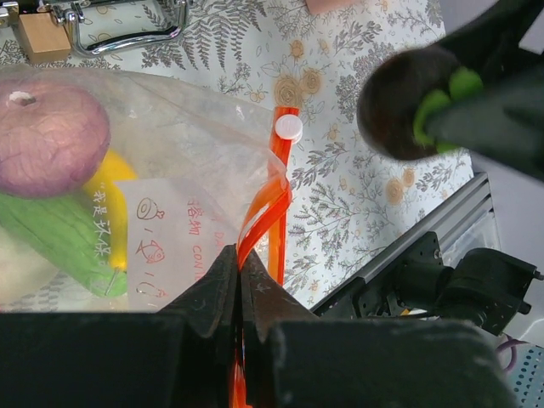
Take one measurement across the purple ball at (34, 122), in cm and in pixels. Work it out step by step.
Real size ≈ 6.8 cm
Edges: (25, 197), (39, 81)
Size in the image = √((39 − 25)² + (197 − 81)²) = 117 px
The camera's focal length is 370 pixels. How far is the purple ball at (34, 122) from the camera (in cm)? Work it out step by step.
Depth = focal length × real size / size in the image = 370 × 6.8 / 117 = 21.5 cm
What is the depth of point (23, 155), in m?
0.197
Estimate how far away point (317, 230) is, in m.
0.429
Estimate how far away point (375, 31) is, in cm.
48.8
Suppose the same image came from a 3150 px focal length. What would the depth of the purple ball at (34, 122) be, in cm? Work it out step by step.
Depth = focal length × real size / size in the image = 3150 × 6.8 / 117 = 183.1 cm
